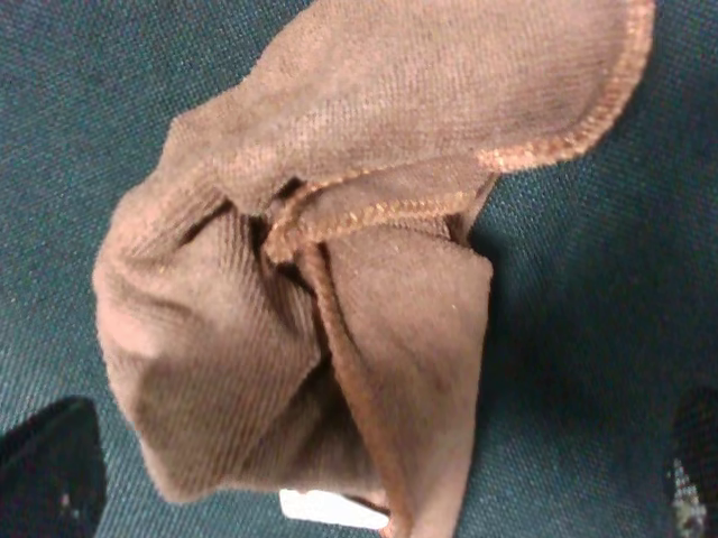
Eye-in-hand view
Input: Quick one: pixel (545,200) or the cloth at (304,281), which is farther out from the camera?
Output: pixel (545,200)
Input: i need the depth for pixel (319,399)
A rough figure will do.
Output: about 17 cm
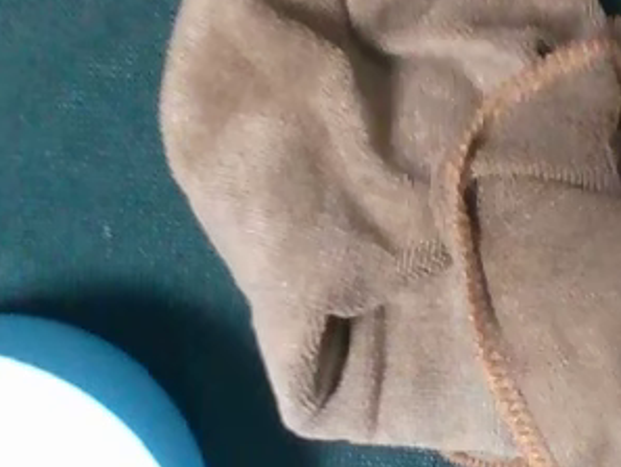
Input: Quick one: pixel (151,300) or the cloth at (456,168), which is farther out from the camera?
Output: pixel (151,300)
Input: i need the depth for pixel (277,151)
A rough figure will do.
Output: about 28 cm
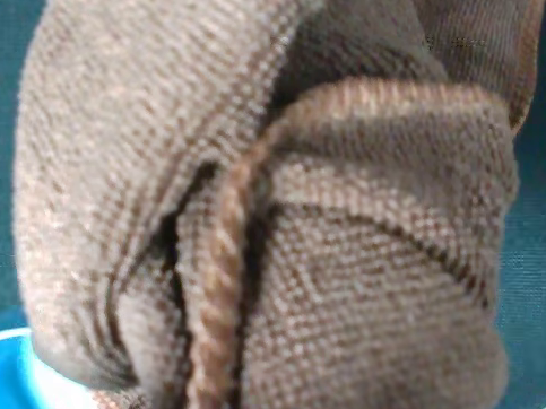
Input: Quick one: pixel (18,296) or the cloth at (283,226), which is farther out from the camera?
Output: pixel (18,296)
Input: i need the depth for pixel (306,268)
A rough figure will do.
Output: about 8 cm
